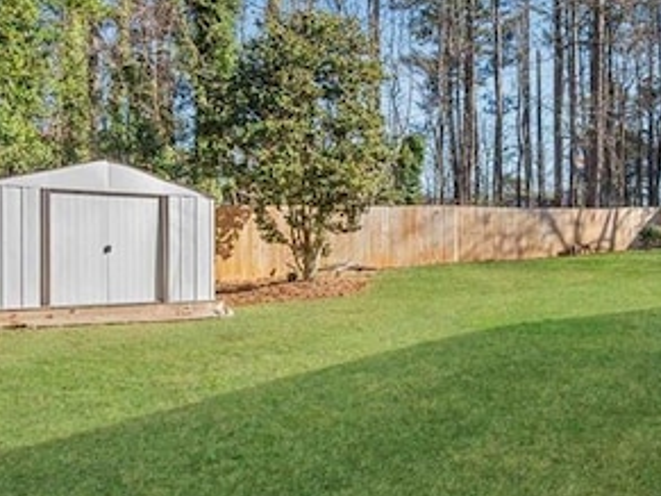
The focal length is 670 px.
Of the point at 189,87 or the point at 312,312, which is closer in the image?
the point at 312,312

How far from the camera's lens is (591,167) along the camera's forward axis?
18.0 meters

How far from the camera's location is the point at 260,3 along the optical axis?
1705 cm

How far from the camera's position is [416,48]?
21.1 metres

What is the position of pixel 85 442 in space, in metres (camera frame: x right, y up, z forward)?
(-1.30, -1.05, 3.96)

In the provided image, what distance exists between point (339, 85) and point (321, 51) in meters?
0.60

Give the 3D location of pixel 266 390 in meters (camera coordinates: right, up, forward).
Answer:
(-0.40, -0.96, 4.74)

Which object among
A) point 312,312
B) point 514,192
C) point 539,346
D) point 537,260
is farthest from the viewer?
point 514,192

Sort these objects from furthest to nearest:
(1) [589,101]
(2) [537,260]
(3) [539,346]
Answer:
(1) [589,101], (2) [537,260], (3) [539,346]

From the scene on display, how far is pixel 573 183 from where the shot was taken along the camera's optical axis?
2046 cm

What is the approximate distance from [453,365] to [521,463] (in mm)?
1744

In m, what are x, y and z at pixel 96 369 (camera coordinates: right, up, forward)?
(-1.81, -0.95, 5.75)

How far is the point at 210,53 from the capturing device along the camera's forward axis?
1463cm

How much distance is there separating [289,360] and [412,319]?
194 centimetres

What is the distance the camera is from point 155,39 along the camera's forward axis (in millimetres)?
14565

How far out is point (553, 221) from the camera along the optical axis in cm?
1548

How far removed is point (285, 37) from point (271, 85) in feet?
2.59

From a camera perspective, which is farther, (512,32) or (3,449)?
(512,32)

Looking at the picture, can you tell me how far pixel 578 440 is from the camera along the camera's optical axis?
328 cm

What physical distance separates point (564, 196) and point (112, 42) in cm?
1548

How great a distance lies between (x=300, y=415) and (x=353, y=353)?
5.11 feet

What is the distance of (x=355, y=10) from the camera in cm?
1910

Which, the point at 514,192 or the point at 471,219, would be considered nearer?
the point at 471,219
